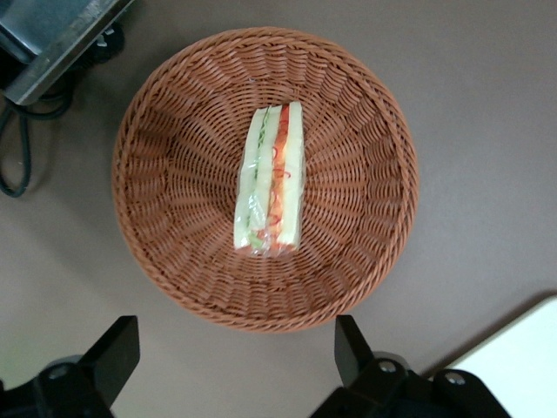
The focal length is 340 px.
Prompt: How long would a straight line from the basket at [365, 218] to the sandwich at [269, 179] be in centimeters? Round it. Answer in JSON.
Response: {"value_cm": 14}

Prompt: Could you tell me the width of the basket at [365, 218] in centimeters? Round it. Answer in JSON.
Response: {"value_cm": 29}

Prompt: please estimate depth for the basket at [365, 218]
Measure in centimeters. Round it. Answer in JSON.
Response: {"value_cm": 36}

